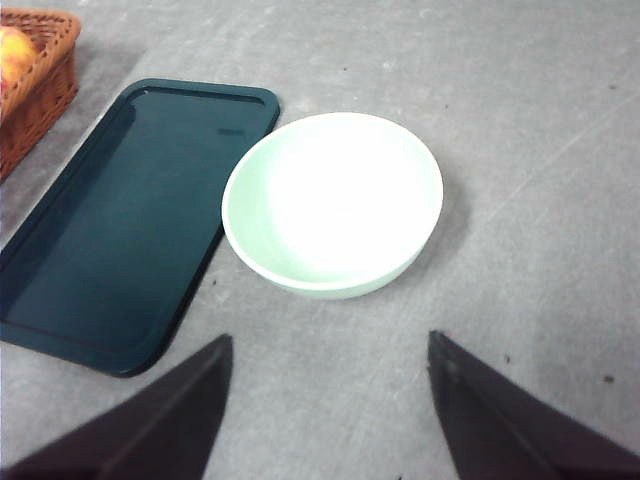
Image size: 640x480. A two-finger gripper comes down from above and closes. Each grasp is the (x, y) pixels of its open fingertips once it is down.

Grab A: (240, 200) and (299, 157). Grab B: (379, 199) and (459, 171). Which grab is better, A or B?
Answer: B

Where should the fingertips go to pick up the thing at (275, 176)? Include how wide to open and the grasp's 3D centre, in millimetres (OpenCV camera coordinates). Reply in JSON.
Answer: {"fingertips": [[211, 207], [289, 226]], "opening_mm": 61, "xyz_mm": [-55, -16, 312]}

